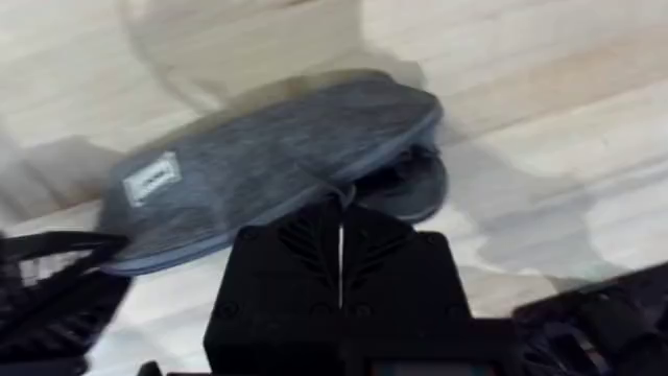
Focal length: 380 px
[request] I need to know: is pixel (3, 141) over 0.5m from the camera?
[reply] no
[request] Pixel (32, 222) vs pixel (172, 166), which is nearer the lens? Reply in plain English.
[reply] That would be pixel (172, 166).
[request] distance from camera to pixel (334, 111) in metres? Reply in plain English.
[reply] Roughly 0.245m from the viewpoint.
[request] Are the camera and pixel (622, 286) separated by more than 0.19m?
[reply] yes
